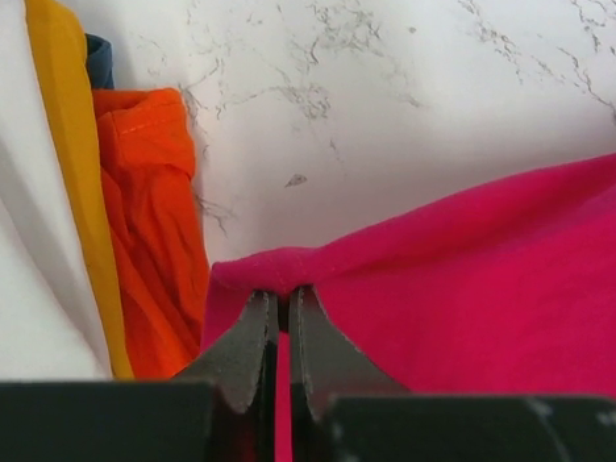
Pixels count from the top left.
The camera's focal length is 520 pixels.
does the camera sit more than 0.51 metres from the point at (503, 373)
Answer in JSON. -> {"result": false}
